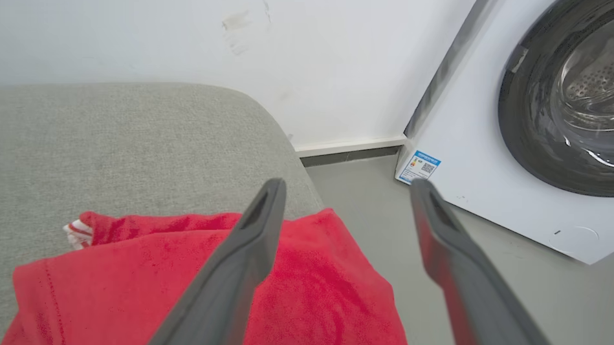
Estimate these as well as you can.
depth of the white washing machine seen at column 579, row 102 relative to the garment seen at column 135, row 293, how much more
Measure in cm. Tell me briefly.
I'd say 34.2 cm.
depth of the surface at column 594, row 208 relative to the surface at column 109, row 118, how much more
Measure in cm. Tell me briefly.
I'd say 34.1 cm.
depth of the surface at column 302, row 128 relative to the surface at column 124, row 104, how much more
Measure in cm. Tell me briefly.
I'd say 35.5 cm.
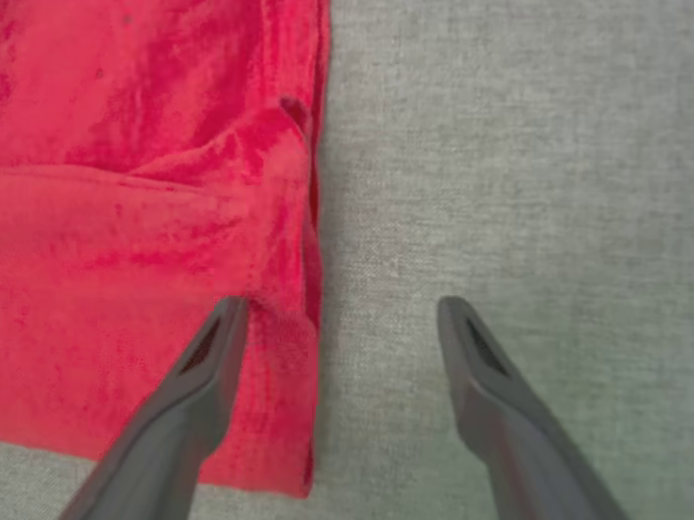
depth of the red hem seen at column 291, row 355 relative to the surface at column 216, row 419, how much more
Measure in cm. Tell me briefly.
I'd say 3.7 cm.
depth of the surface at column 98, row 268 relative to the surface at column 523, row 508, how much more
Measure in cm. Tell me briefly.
I'd say 7.0 cm.
